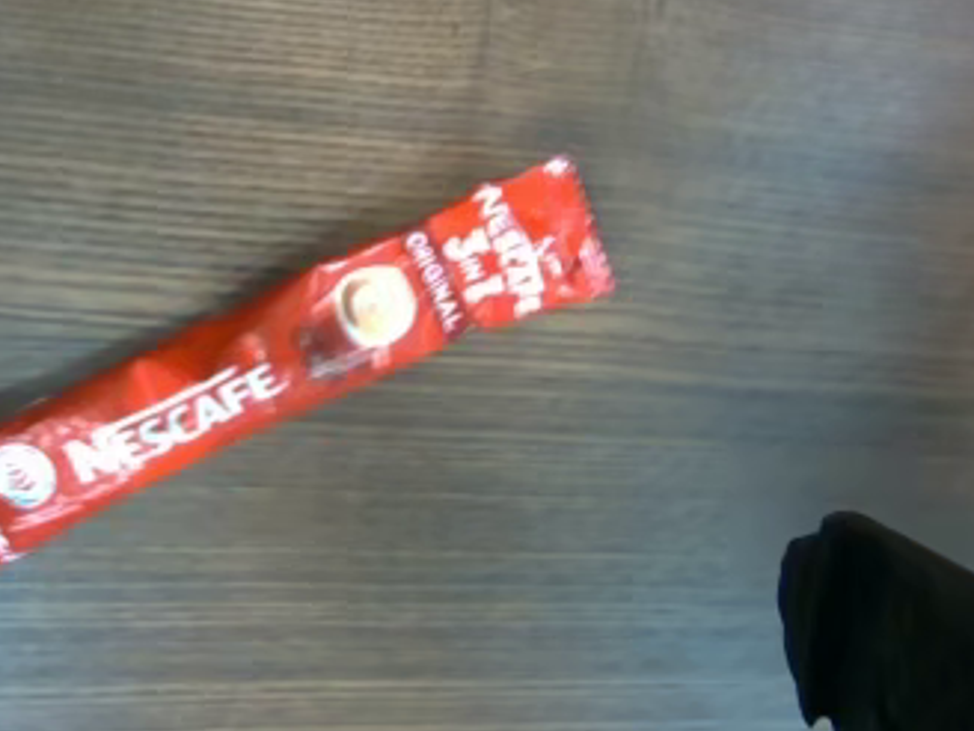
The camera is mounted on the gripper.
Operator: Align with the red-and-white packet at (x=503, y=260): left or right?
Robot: right
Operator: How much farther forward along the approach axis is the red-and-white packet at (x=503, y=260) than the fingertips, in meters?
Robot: 0.111
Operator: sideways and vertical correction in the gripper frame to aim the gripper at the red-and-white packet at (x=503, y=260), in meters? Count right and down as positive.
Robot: [0.034, 0.025]
